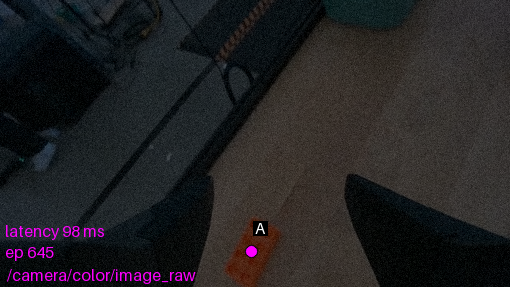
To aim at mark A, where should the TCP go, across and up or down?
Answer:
16 mm left and 134 mm down in the end effector's frame.
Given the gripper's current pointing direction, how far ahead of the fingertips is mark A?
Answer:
Roughly 113 mm.
